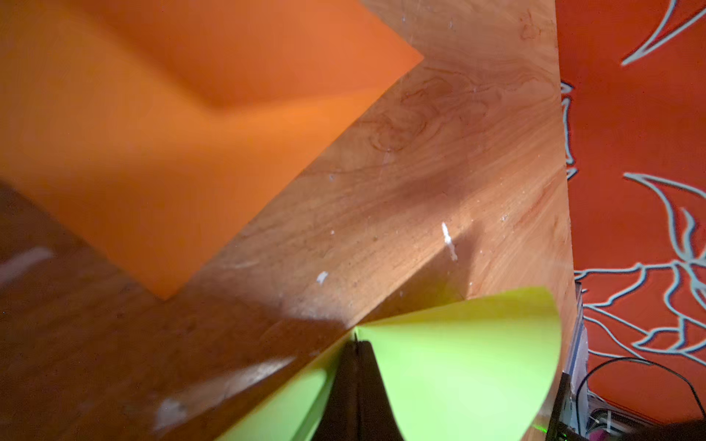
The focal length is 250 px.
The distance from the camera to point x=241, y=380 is 2.8 inches.
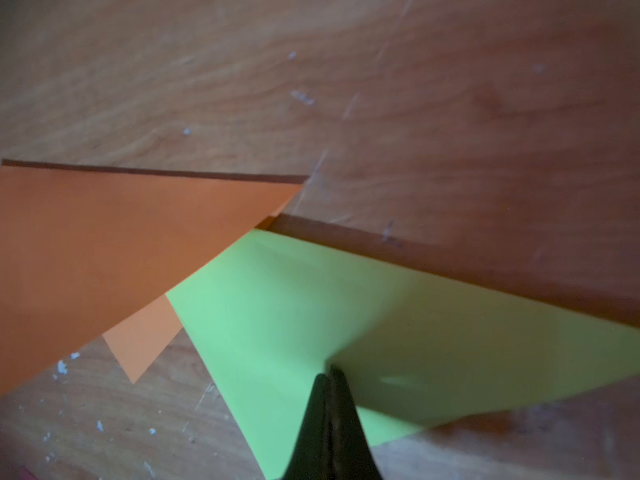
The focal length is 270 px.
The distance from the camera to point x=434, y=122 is 2.9 inches.
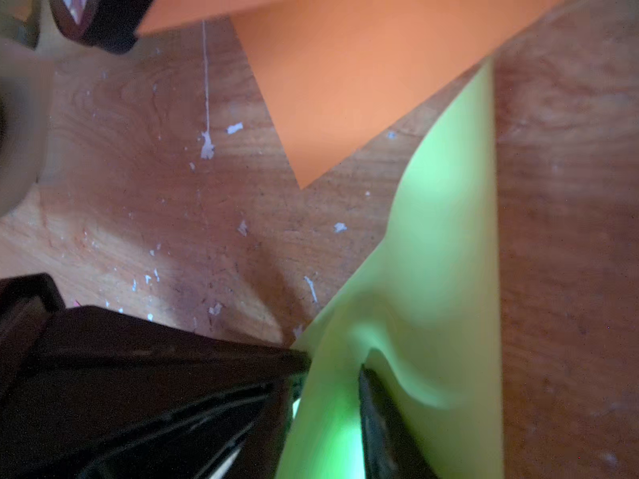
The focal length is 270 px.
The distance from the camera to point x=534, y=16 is 2.6 inches.
